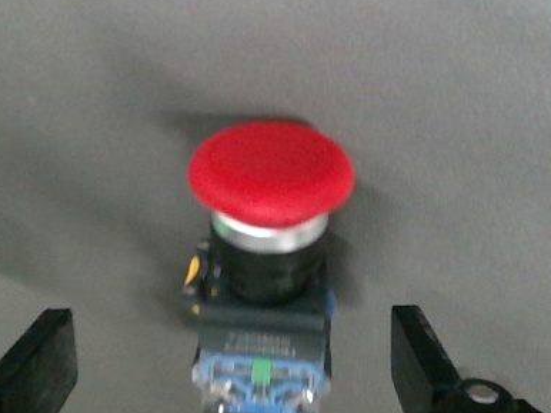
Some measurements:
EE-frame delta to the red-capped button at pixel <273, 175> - Right 0.011 meters, up 0.057 meters, back 0.035 meters
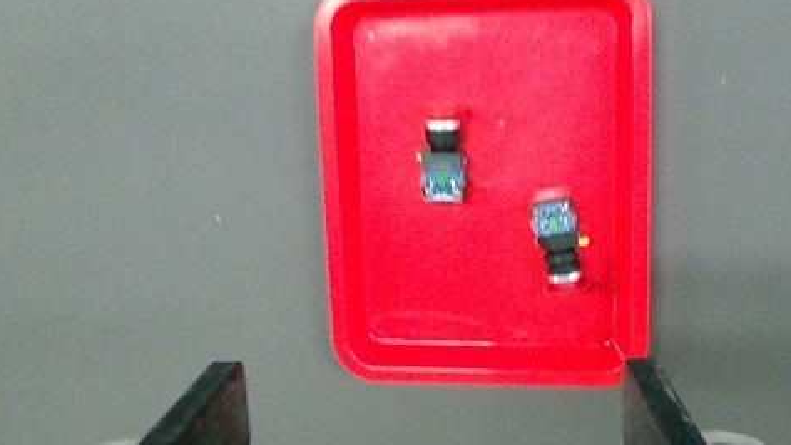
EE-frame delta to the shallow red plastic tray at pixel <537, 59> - Right 0.057 meters, up 0.110 meters, forward 0.372 meters
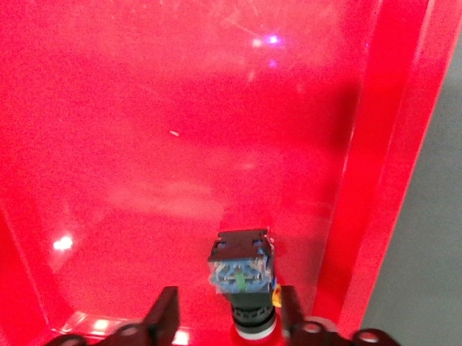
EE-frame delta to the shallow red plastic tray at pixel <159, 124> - Left 0.038 meters, up 0.101 meters, forward 0.013 meters
